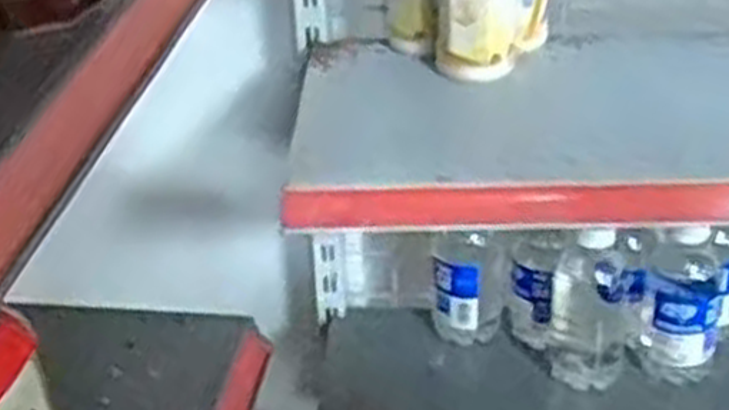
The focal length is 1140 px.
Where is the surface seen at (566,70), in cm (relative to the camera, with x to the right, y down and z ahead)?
(17.9, -11.9, 100.2)

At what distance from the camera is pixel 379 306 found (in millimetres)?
1251

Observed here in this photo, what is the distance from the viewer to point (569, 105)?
1.050m

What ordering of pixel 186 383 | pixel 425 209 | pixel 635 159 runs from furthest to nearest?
pixel 635 159 → pixel 425 209 → pixel 186 383

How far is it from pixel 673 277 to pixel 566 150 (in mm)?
161

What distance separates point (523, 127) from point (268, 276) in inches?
16.12

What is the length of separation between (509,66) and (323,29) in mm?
221

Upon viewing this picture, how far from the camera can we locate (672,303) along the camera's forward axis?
1058mm

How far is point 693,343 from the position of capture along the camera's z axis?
1064mm

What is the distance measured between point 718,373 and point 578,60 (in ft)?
1.227

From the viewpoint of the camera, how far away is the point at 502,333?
45.69 inches

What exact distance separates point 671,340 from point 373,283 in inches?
12.84

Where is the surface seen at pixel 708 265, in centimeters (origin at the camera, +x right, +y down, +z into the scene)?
(32.4, 5.7, 106.4)

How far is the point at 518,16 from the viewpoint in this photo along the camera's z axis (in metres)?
0.966

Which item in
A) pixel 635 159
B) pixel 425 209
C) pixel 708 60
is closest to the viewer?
pixel 425 209

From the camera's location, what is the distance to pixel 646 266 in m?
1.061

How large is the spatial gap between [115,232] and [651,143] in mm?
582

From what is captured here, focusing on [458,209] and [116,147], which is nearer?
[458,209]

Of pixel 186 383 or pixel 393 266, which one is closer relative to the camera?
pixel 186 383

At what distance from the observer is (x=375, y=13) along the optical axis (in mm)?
1087

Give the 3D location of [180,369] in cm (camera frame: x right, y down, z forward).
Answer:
(-11.4, 10.2, 72.8)

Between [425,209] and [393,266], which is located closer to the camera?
[425,209]

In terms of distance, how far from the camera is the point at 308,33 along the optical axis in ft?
3.505
